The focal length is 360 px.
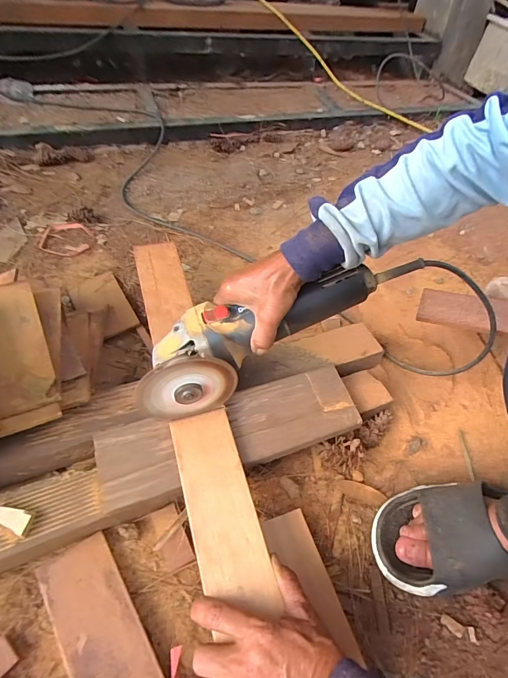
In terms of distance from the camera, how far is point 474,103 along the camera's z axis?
131.6cm

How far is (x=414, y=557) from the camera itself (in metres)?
0.38

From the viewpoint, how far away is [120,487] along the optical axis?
0.39m

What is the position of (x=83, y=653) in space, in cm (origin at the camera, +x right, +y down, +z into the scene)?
(-15.2, 28.4, 33.1)

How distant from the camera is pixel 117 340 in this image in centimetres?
59.3

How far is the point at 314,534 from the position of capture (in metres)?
0.41

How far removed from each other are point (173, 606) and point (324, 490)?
0.20 m

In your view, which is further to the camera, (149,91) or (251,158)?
(149,91)

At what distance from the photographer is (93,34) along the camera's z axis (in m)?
1.09

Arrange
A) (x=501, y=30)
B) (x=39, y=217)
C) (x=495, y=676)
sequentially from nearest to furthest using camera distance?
(x=495, y=676) → (x=39, y=217) → (x=501, y=30)

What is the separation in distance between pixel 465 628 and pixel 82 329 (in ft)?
1.94

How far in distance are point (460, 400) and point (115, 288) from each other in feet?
1.94

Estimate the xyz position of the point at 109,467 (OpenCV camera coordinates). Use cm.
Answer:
(-15.3, 13.9, 40.1)

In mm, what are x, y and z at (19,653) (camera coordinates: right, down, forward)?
(-212, 288, 340)

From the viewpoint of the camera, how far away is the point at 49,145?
955 millimetres

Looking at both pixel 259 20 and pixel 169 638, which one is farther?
pixel 259 20

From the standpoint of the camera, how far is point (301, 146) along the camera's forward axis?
1053mm

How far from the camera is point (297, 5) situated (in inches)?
49.12

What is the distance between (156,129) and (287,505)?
0.99 meters

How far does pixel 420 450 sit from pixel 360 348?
0.537 feet

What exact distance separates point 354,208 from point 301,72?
126.3 centimetres

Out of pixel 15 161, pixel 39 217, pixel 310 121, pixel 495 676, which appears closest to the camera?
pixel 495 676

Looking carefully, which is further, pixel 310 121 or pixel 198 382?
pixel 310 121
